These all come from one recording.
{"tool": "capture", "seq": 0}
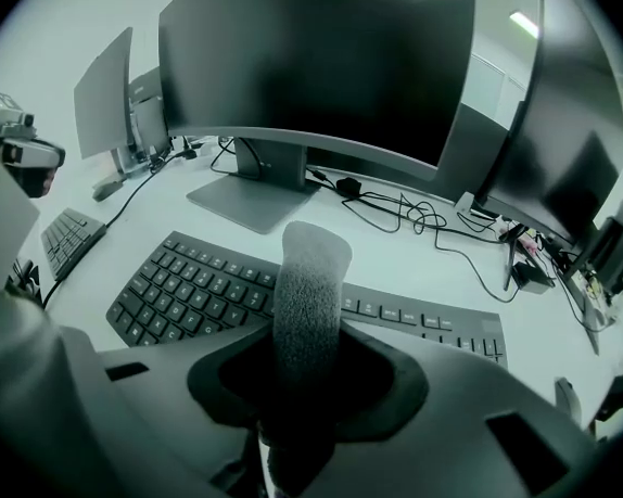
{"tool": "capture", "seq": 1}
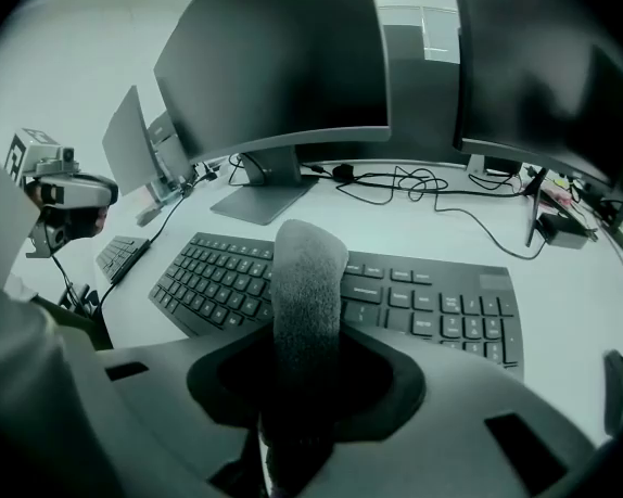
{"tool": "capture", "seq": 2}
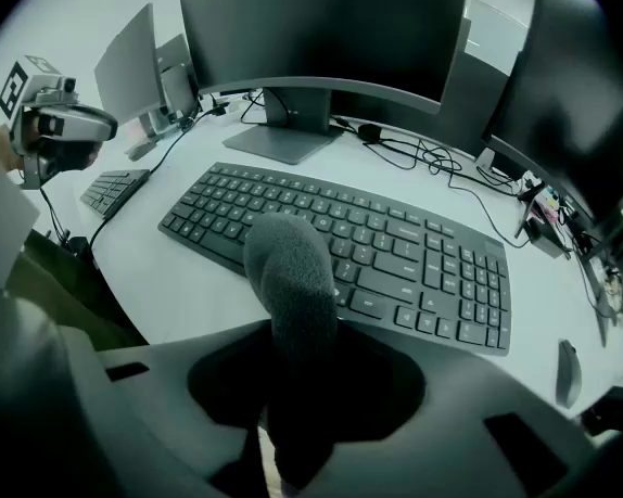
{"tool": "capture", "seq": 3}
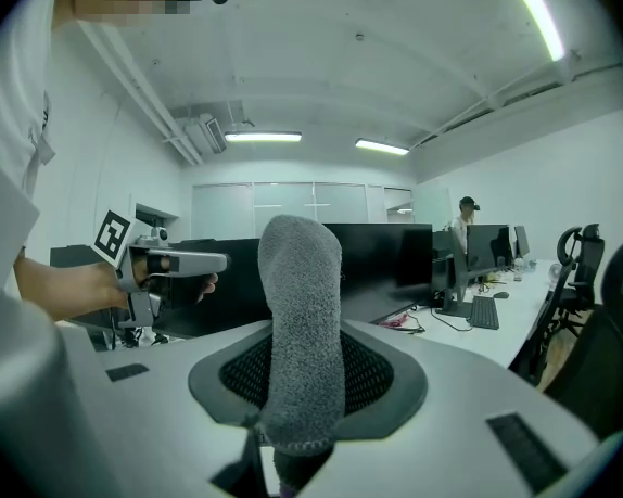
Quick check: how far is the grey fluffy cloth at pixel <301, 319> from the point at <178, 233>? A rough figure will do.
354 cm.
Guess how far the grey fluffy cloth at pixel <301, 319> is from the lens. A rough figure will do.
8 cm.
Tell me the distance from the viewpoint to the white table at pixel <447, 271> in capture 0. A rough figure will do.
20 cm.
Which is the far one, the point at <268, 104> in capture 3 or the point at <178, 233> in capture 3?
The point at <178, 233> in capture 3.
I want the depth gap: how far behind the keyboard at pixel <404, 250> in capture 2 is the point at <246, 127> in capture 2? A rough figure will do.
22 cm.
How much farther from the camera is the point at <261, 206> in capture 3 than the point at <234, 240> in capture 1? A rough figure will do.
272 cm.
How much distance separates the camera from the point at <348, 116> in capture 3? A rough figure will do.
266 cm.
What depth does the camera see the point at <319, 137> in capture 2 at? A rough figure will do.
29 cm.
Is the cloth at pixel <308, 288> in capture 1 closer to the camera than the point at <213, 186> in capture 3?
Yes.
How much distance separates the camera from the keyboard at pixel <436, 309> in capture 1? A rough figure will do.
11 cm.
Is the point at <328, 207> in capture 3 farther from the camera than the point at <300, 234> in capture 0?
Yes.
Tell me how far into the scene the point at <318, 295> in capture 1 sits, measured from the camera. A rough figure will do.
9 cm.
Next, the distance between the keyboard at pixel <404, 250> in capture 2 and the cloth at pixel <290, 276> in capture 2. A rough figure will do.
11 cm.
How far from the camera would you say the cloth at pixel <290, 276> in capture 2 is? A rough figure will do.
9 cm.
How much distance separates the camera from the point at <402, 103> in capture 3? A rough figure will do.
215 cm.
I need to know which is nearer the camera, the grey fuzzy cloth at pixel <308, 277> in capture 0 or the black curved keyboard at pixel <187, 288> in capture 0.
The grey fuzzy cloth.
